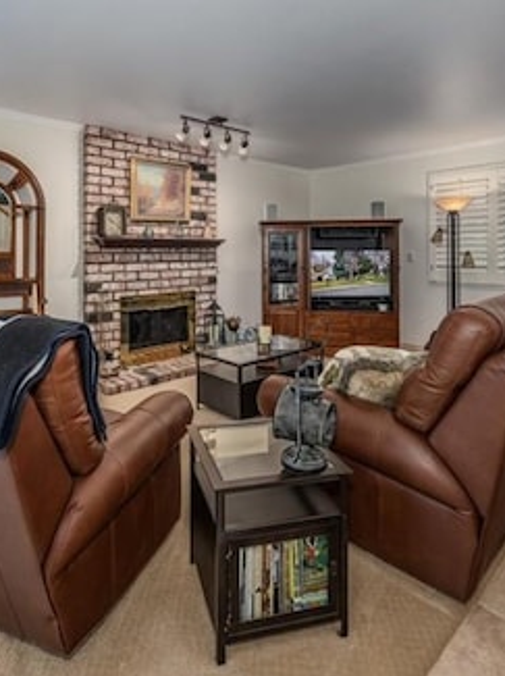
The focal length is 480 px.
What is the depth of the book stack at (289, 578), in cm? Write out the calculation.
Edges: (236, 578), (329, 578)
Physical span ≈ 28.2 cm
Span in pixels = 329 - 236 = 93 px
Distance = focal length × physical span / span in pixels = 480 × 28.2 / 93 = 145.5 cm
